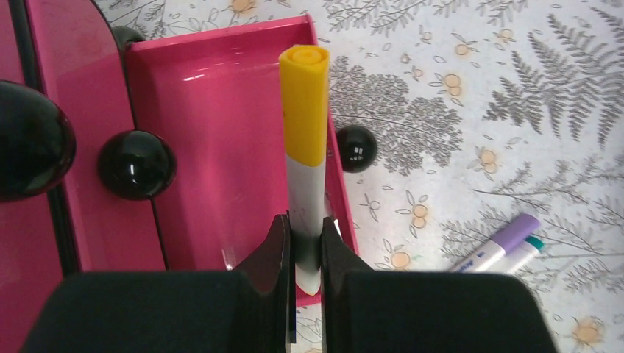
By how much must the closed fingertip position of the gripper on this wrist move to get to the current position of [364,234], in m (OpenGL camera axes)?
(0.038, -0.019, -0.073)

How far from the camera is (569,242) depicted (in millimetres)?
215

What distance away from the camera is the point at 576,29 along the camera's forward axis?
0.22 metres

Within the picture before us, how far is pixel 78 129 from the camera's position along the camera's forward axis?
124 mm

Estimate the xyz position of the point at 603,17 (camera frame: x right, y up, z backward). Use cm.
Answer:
(20.5, 11.5, -22.3)

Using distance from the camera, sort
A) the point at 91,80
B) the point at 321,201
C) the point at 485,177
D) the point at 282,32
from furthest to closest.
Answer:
the point at 485,177
the point at 282,32
the point at 91,80
the point at 321,201

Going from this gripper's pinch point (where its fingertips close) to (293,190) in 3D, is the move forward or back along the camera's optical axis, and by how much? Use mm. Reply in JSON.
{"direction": "back", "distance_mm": 51}

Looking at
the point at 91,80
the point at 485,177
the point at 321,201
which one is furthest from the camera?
the point at 485,177

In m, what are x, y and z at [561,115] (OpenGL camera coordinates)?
(0.174, 0.046, -0.220)

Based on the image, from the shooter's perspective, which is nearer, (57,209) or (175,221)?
(57,209)

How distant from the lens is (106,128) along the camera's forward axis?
14.2 centimetres

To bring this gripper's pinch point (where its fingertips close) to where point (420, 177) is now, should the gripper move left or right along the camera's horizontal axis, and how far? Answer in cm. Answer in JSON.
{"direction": "right", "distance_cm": 7.7}

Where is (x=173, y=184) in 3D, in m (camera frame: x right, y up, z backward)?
(-0.097, -0.003, -0.217)

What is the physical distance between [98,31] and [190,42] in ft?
0.17

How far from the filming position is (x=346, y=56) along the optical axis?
23.0 centimetres

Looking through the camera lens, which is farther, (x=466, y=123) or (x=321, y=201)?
(x=466, y=123)

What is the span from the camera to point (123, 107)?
15.9 cm

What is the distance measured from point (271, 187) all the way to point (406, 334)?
0.625ft

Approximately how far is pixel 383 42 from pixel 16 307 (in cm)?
23.8

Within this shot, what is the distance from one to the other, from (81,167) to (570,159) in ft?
0.94

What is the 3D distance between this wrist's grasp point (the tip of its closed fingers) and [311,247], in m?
0.04

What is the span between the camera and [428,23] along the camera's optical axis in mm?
229

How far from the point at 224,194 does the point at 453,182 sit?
159 millimetres

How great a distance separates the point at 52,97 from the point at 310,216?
0.347 feet

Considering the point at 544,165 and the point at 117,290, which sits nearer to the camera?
the point at 117,290

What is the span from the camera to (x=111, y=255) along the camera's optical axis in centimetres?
12.7

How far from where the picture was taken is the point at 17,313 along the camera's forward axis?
0.09 metres
